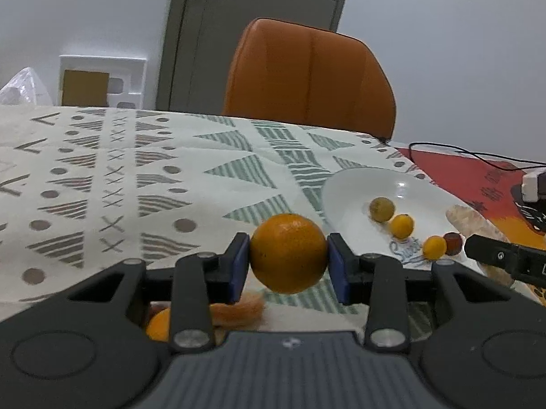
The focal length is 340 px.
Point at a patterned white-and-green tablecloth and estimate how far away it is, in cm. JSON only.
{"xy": [69, 185], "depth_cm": 27.0}
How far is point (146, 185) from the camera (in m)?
0.301
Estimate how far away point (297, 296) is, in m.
0.239
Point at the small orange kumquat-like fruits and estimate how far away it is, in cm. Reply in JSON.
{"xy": [401, 225], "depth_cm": 32.3}
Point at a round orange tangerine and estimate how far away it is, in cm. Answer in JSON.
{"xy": [289, 252], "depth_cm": 13.2}
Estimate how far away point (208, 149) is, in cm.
40.7
